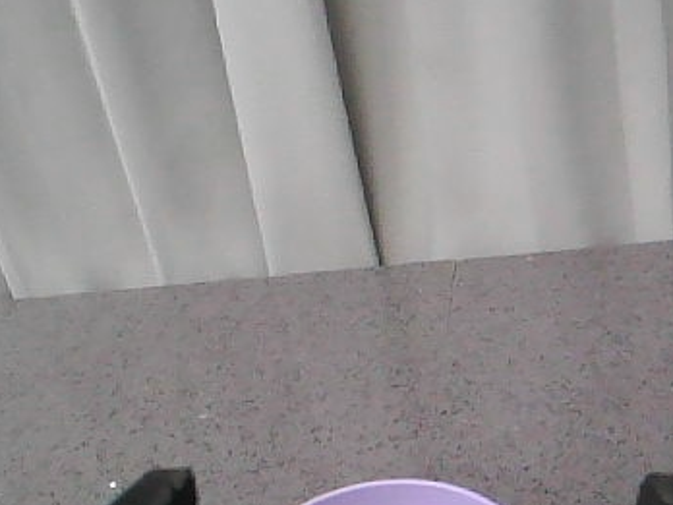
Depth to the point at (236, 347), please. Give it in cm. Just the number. 71
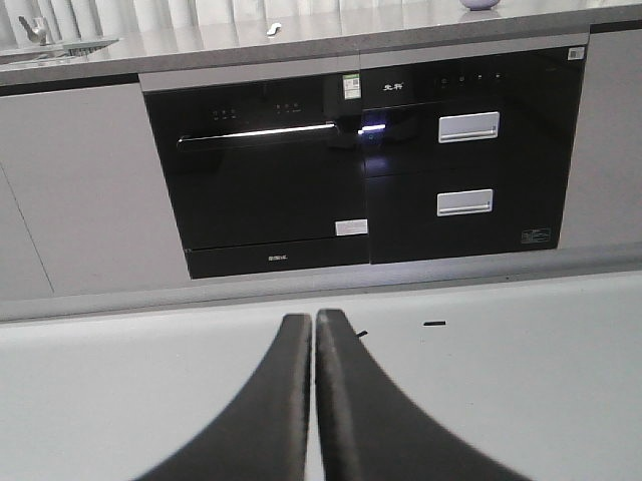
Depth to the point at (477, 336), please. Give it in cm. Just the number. 140
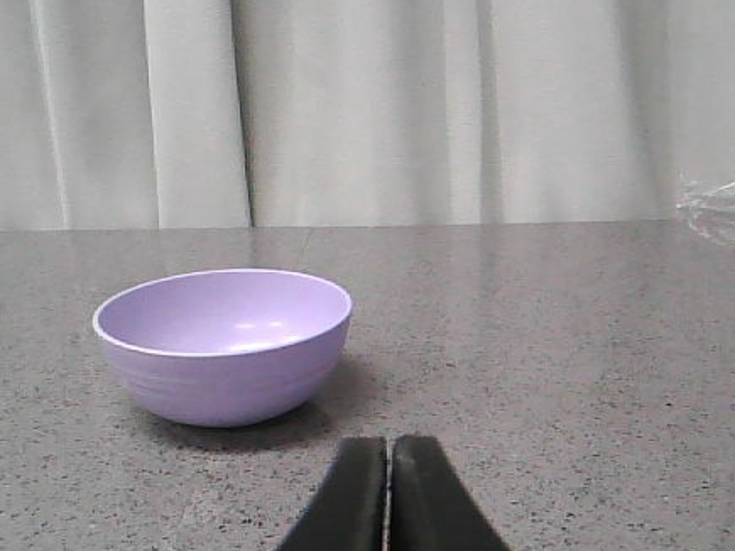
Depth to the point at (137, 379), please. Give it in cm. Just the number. 40
